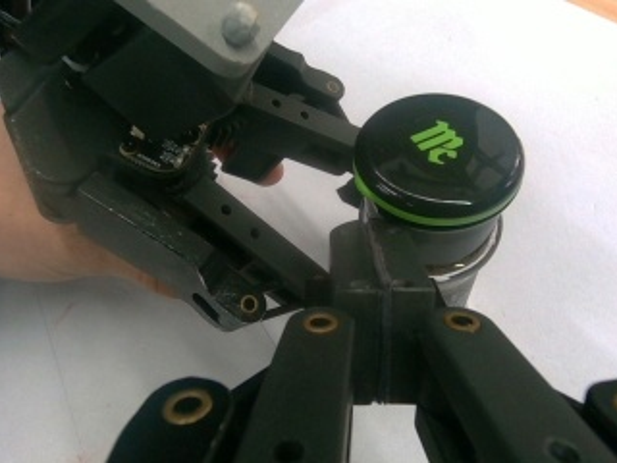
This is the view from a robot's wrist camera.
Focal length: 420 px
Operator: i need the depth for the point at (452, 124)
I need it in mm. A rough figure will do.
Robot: It's roughly 104mm from the lens.
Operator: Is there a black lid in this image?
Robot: Yes
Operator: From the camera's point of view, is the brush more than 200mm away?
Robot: I can't see the brush here.
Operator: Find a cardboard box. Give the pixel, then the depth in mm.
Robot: I can't answer that: there isn't a cardboard box in the photo.
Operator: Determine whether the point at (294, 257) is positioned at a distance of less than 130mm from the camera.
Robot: Yes
